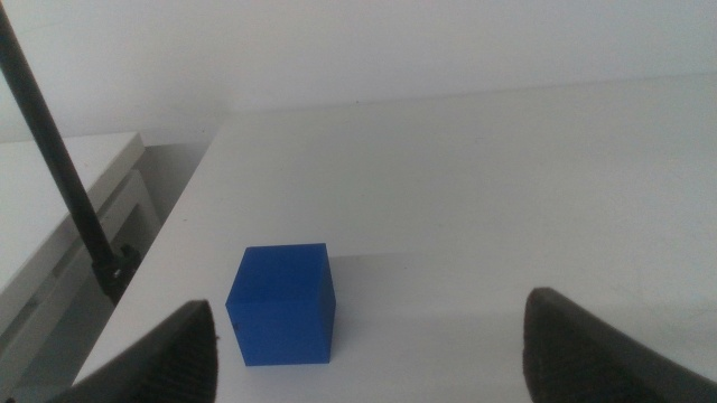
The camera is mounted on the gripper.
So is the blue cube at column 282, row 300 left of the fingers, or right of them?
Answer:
left
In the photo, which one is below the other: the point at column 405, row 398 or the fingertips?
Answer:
the point at column 405, row 398
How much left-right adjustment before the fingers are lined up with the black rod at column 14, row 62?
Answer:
24.8 cm to the left
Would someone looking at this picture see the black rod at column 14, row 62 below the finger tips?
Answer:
no
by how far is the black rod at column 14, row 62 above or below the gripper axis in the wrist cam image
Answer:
3.6 cm up
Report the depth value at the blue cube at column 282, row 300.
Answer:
about 25.1 cm
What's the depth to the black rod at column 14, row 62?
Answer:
about 36.0 cm
